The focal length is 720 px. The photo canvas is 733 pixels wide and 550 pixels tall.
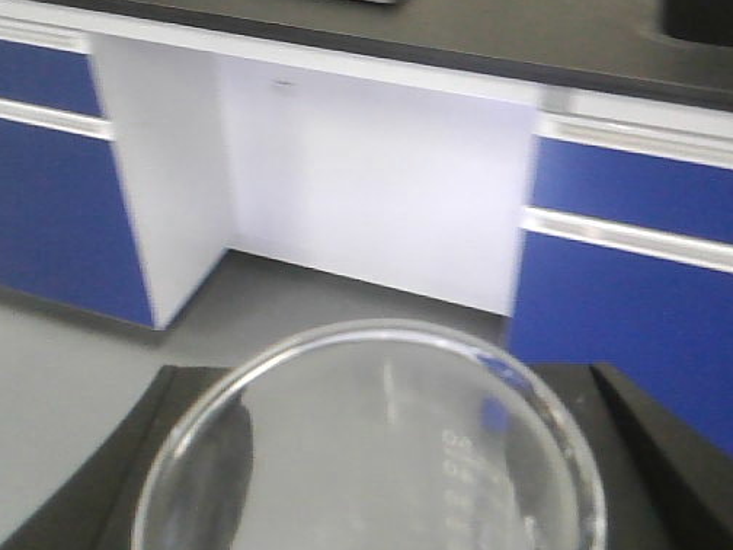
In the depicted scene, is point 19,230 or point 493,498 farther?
point 19,230

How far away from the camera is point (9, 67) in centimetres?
113.9

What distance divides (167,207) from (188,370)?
131.6 centimetres

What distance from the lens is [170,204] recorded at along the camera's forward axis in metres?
1.386

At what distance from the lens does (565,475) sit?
0.092m

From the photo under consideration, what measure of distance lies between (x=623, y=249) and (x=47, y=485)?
1.013 meters

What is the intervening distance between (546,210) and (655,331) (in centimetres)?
23.9

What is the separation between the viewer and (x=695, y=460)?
3.41 inches

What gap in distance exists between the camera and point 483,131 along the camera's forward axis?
4.289 ft

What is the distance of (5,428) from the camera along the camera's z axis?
4.458 ft

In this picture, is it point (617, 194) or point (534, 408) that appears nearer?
point (534, 408)

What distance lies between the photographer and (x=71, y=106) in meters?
1.149

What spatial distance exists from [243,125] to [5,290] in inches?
26.36

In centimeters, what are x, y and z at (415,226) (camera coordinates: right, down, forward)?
(10.2, -10.2, 149.9)

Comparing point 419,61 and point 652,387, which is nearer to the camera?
point 419,61

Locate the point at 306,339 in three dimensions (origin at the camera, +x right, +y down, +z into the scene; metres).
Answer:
(-0.009, 0.010, 0.108)

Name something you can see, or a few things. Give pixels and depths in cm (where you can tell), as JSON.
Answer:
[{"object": "grey floor", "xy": [6, 367], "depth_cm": 147.5}, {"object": "beaker", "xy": [371, 476]}]

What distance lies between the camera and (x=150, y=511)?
0.085 m
